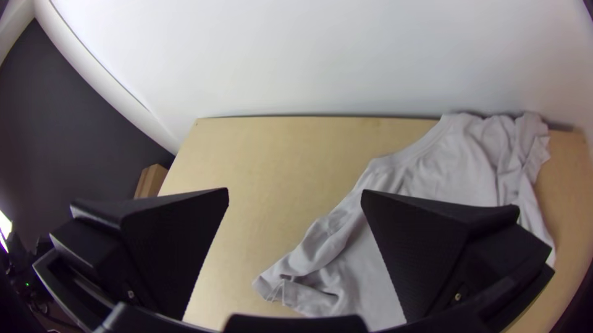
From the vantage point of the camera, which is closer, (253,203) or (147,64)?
(253,203)

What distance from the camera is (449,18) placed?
201mm

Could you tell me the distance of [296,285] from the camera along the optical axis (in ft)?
0.936

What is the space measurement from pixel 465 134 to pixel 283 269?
0.400 meters

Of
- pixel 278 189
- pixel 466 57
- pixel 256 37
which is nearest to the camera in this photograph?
pixel 466 57

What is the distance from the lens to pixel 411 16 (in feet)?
0.750

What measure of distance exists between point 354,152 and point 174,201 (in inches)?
13.92

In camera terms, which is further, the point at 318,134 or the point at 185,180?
the point at 185,180

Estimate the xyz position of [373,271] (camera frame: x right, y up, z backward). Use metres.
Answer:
(0.115, -0.192, -0.255)

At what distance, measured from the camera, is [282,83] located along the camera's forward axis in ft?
1.456

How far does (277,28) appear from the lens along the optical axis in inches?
12.73

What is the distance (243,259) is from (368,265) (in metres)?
0.227

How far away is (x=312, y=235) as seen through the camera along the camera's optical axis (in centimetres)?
31.6

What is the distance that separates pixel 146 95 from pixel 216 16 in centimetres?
62.7

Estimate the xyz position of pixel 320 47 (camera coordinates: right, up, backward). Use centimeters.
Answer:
(4.2, 16.0, -33.6)

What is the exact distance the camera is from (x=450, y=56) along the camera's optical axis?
0.251 m

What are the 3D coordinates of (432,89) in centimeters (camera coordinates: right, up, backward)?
(24.9, 9.4, -32.0)

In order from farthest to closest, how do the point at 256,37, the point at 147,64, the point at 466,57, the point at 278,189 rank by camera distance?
the point at 147,64 → the point at 278,189 → the point at 256,37 → the point at 466,57

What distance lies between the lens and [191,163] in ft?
1.895

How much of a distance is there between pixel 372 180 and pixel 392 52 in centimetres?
21.7

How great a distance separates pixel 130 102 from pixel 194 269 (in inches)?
45.49

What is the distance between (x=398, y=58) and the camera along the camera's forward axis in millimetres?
300
